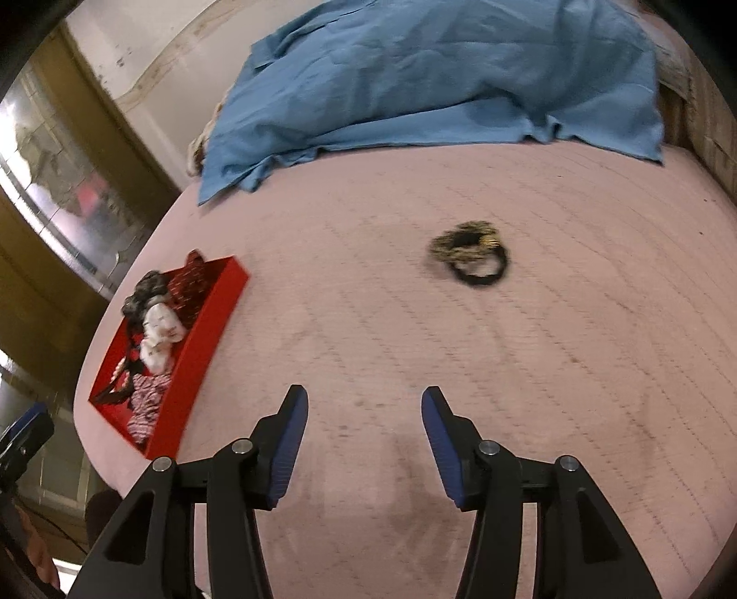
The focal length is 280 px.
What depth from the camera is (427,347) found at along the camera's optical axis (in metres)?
0.198

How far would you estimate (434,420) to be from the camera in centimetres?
10.0

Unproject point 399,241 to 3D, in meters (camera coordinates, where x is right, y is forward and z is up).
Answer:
(0.035, 0.267, 0.074)

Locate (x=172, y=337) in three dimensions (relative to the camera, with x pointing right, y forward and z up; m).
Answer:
(-0.204, 0.251, -0.022)

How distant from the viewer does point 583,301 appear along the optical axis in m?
0.169

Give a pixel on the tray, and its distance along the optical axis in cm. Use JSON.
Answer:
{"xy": [217, 295], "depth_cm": 27.0}

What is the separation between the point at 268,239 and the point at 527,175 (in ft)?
1.108

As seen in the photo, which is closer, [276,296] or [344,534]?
[344,534]

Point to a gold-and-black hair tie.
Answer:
(470,254)

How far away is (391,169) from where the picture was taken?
0.354 meters

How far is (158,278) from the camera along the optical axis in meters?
0.327

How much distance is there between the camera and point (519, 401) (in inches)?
6.02

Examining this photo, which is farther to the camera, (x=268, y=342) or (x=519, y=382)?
(x=268, y=342)

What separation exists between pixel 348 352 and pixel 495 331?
0.112 meters

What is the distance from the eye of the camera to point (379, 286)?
0.243 m

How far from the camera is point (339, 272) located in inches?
10.59

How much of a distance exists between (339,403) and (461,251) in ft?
0.506

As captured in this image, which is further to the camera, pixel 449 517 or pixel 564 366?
pixel 564 366

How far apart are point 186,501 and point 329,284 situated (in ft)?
0.734
